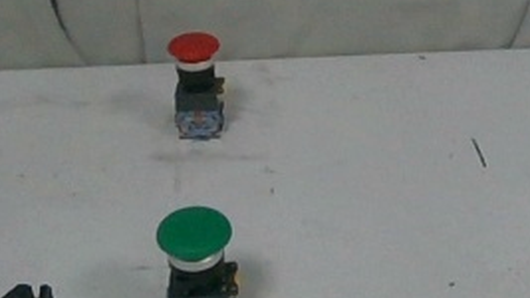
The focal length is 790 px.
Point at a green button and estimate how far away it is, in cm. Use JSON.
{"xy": [193, 235], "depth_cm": 41.7}
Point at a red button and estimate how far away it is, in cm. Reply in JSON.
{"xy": [193, 46], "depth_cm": 61.5}
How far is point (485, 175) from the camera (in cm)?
59.3
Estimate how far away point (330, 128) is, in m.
0.650
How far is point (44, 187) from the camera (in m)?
0.592
